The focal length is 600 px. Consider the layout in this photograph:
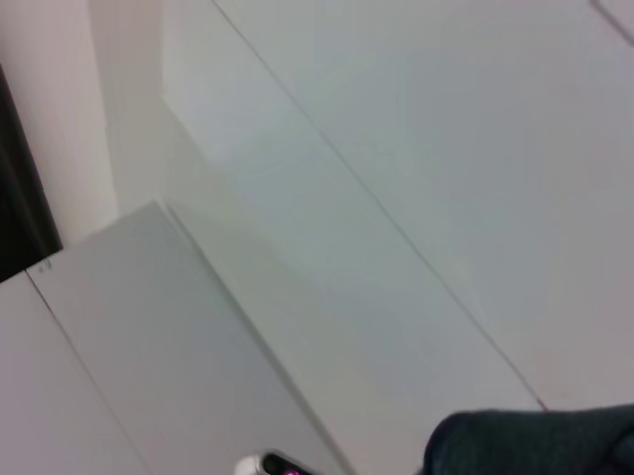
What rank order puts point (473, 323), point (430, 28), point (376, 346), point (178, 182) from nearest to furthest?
point (430, 28)
point (473, 323)
point (376, 346)
point (178, 182)

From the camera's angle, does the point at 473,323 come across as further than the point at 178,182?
No

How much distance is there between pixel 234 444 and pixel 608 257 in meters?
1.092

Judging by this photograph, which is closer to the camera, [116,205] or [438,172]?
[438,172]

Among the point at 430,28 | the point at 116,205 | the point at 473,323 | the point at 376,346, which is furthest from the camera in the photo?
the point at 116,205

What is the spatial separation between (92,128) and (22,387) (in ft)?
2.196

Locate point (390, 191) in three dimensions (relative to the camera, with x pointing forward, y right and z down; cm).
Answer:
(72.3, 8.1, -5.8)

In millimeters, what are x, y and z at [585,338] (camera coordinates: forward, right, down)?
(603, 261, 99)

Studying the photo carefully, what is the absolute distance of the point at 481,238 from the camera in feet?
2.102

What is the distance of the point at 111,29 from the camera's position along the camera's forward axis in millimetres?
1118

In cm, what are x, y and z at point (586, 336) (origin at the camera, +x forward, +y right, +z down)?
(60.0, 26.1, 9.7)

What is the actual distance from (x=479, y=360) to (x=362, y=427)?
52.7 cm

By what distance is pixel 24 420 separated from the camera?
4.517 ft

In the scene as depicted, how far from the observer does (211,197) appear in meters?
1.211

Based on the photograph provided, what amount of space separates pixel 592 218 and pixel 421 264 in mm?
264

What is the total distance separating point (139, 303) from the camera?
58.48 inches

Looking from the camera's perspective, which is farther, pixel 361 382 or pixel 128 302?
pixel 128 302

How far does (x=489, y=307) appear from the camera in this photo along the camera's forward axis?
69.4 cm

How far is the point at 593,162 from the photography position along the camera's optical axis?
0.491 m

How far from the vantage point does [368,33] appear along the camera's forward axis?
603 millimetres

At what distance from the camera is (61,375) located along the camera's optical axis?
1.414 meters

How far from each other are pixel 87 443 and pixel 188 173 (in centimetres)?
66.8

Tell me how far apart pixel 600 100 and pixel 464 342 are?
0.394 meters
